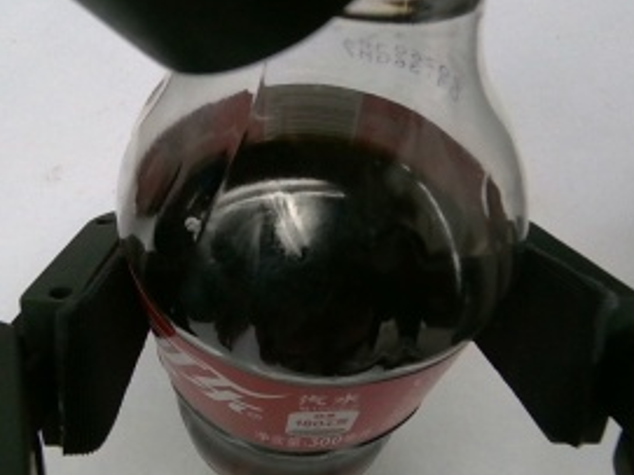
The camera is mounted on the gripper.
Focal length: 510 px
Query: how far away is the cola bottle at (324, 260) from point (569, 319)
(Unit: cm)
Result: about 4.2 centimeters
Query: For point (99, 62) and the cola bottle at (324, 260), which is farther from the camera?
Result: point (99, 62)
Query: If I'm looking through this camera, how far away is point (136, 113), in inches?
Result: about 10.5 inches
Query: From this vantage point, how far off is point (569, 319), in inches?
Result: about 3.2 inches
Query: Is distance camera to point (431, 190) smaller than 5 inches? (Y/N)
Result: Y
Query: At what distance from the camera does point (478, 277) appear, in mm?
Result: about 76 millimeters
